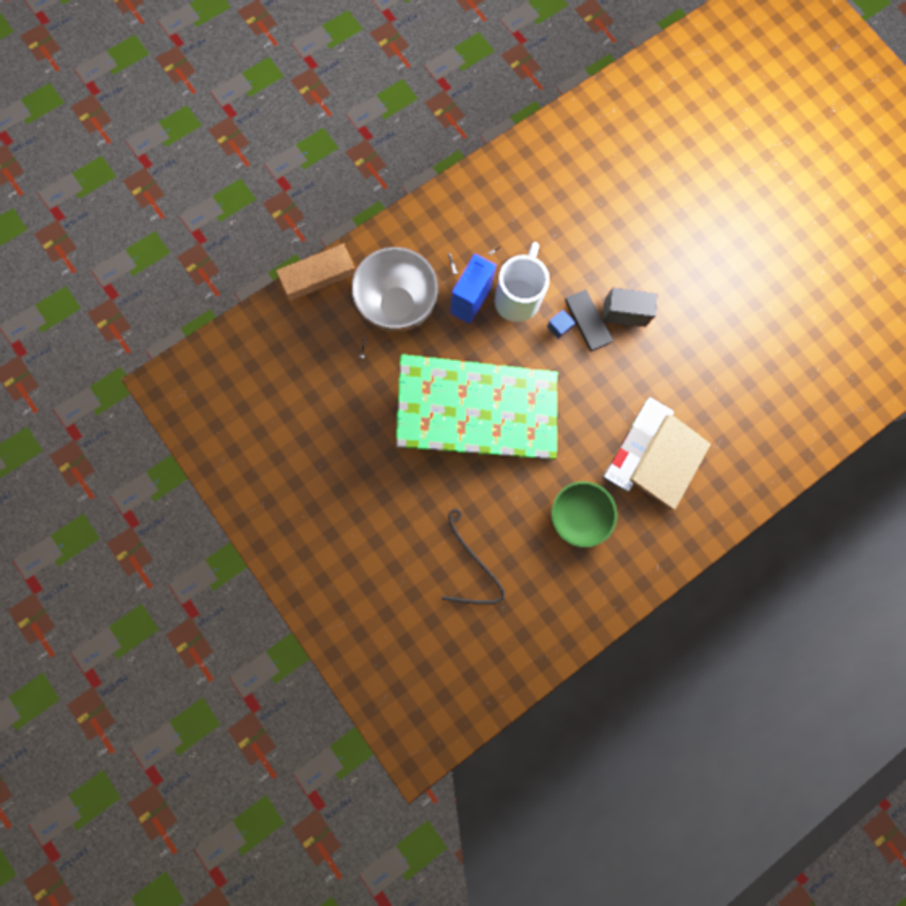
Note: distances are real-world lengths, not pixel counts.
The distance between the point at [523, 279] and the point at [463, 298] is 12.7 centimeters.
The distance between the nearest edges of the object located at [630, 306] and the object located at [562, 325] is 4.8 centimeters.
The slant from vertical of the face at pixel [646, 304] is 89 deg.
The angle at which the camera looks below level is 80 deg.
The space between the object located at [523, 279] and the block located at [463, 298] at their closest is 1.0 centimeters.
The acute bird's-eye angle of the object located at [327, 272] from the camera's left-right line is 24 deg.
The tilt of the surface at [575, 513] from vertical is 90 deg.
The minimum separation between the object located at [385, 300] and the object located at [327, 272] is 2.4 centimeters.
